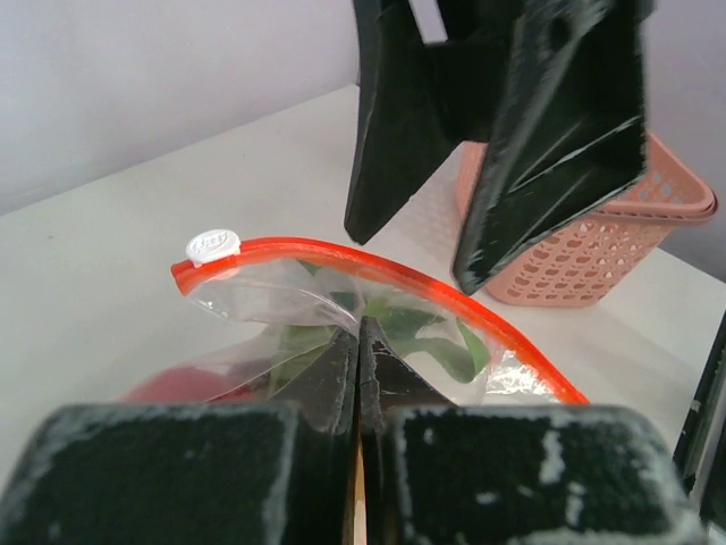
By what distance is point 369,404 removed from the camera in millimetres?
78

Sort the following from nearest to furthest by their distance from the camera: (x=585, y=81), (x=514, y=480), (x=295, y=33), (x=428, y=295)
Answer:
1. (x=514, y=480)
2. (x=585, y=81)
3. (x=428, y=295)
4. (x=295, y=33)

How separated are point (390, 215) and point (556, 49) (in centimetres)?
10.0

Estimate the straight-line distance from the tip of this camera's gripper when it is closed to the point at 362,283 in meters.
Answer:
0.020

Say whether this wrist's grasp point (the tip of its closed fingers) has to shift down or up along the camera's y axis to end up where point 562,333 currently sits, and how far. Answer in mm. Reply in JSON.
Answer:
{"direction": "down", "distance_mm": 49}

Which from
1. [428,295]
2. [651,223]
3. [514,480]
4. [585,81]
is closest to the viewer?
[514,480]

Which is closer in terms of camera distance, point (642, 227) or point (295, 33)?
point (642, 227)

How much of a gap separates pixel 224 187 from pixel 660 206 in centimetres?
50.0

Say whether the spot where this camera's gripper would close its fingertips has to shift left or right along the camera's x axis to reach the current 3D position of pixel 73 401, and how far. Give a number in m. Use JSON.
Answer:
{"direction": "left", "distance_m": 0.251}

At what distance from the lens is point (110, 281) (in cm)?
46.7

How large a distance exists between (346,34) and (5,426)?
75.3cm

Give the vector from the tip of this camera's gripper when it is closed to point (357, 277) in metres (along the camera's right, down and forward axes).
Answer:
(-0.001, -0.017, 0.012)

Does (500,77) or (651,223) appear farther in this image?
(651,223)

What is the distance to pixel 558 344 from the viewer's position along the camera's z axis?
48.5 centimetres

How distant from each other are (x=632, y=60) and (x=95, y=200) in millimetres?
592

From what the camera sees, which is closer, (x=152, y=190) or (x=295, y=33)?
(x=152, y=190)

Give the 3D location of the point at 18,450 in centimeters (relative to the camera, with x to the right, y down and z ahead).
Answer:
(-27.4, 14.0, 34.5)

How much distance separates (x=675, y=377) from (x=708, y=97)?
1.189 ft

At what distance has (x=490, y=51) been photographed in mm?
172

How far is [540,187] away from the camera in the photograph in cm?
15.0

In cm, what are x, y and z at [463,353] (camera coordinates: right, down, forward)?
(4.1, 3.4, 18.6)

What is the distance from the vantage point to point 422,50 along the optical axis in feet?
0.611

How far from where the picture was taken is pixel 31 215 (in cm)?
51.8

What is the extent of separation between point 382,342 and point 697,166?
0.684 meters

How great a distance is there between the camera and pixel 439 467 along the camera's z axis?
3.1cm

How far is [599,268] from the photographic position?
1.492 ft

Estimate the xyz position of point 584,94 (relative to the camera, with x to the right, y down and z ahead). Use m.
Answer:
(0.072, -0.059, 0.145)
